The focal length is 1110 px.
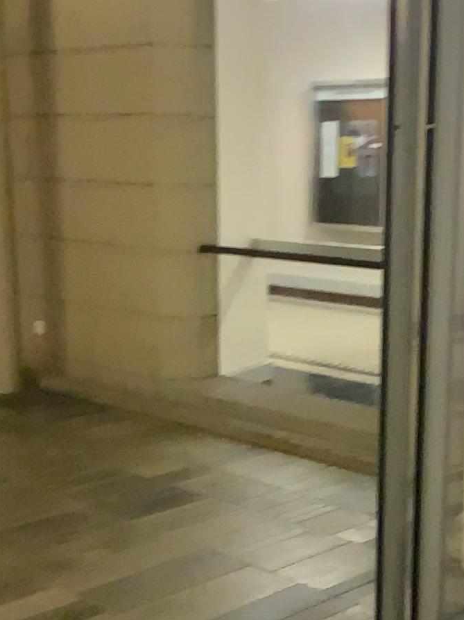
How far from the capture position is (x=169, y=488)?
4.92m

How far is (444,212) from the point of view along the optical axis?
2721 millimetres

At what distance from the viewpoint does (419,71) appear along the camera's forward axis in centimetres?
266

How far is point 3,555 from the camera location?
4.13 metres

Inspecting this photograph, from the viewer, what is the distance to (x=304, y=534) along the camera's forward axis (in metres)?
4.33

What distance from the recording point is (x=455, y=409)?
279 cm

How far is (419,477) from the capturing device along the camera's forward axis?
9.24 ft
